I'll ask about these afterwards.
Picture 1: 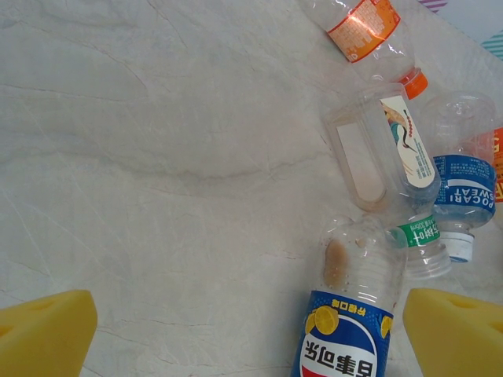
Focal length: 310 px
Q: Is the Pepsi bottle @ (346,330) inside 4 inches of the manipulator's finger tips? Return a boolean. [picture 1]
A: False
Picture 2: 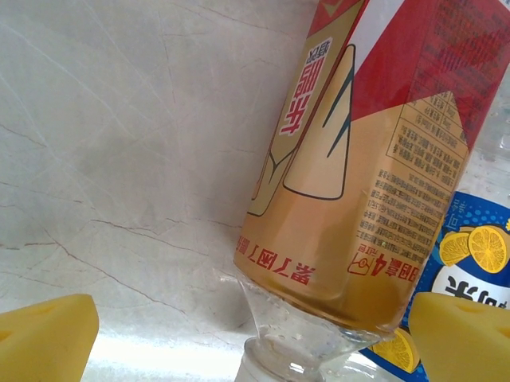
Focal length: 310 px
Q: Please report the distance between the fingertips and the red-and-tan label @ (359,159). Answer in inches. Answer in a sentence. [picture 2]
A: Measured from the fingertips, the red-and-tan label @ (359,159) is 2.1 inches away.
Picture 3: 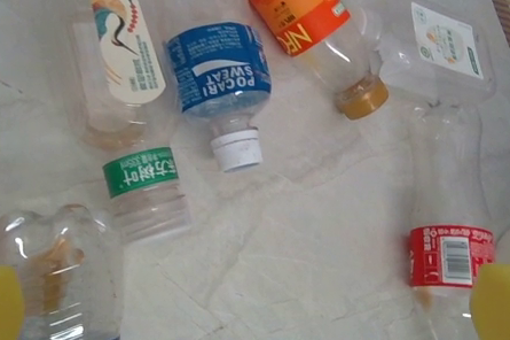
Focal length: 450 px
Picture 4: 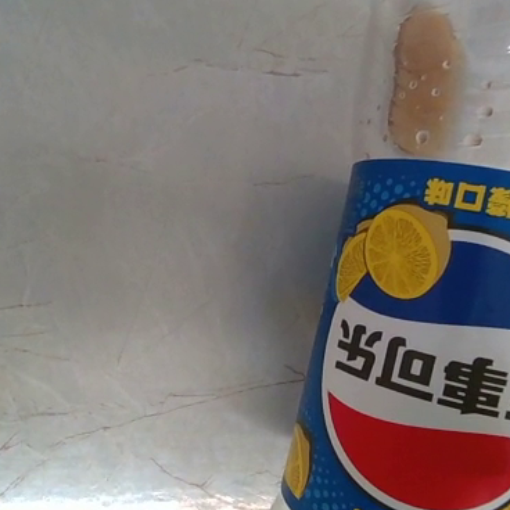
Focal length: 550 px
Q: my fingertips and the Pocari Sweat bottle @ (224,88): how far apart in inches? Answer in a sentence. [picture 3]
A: Measured from the fingertips, the Pocari Sweat bottle @ (224,88) is 7.5 inches away.
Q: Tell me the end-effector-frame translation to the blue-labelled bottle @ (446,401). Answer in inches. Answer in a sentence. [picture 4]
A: For the jaws to reach the blue-labelled bottle @ (446,401), they need to travel 1.3 inches to the right, 0.4 inches up and 0.4 inches forward.
